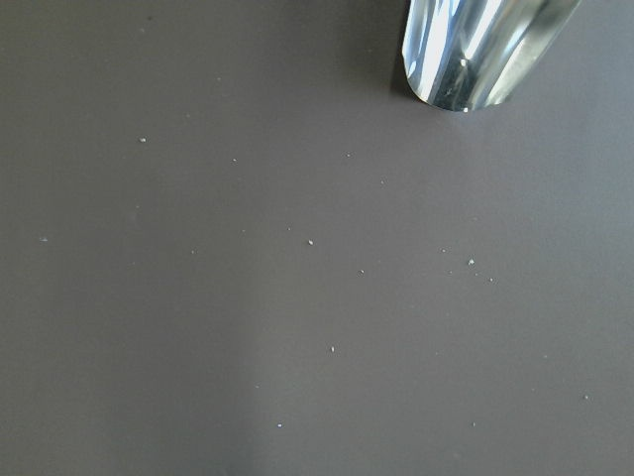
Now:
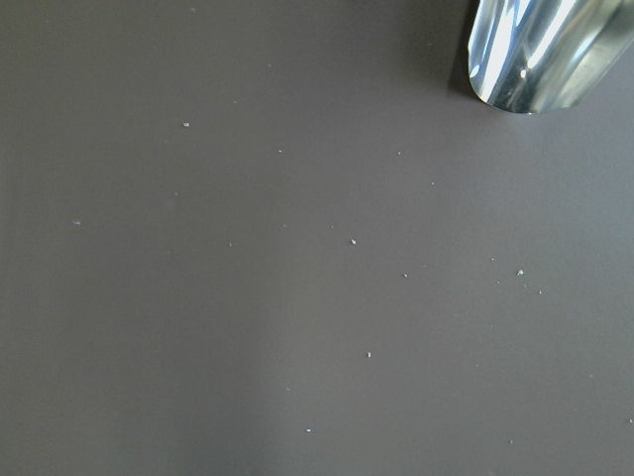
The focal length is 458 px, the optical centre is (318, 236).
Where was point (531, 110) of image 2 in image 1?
[470, 104]
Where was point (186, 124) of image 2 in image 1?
[143, 140]
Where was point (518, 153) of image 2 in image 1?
[461, 148]
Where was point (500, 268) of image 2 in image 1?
[452, 258]
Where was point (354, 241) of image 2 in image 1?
[311, 242]
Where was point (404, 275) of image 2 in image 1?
[361, 271]
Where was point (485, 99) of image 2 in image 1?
[425, 98]
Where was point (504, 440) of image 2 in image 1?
[468, 423]
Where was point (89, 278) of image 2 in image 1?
[59, 292]
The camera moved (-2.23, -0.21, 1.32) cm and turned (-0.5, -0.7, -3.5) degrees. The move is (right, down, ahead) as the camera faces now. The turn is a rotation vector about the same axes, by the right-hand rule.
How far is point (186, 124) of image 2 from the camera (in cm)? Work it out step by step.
In image 1: (143, 140)
Lens distortion: small
With the camera's turn undone = (143, 140) rotated by (0.5, 0.7, 3.5) degrees = (155, 126)
Parallax in x = 155 - 186 = -31 px
Pixels from centre = 155 - 318 = -163 px
Depth = (focal length × move right - pixels from centre × move ahead) / parallax = (458 × (-2.23) - (-163) × 1.32) / (-31) = (-1021.34 - (-215.16)) / (-31) = -806.18 / (-31) = 26.0 cm
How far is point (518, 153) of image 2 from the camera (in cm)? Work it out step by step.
In image 1: (461, 148)
Lens distortion: small
With the camera's turn undone = (461, 148) rotated by (0.5, 0.7, 3.5) degrees = (473, 153)
Parallax in x = 473 - 518 = -45 px
Pixels from centre = 473 - 318 = 155 px
Depth = (focal length × move right - pixels from centre × move ahead) / parallax = (458 × (-2.23) - 155 × 1.32) / (-45) = (-1021.34 - 204.6) / (-45) = -1225.94 / (-45) = 27.2 cm
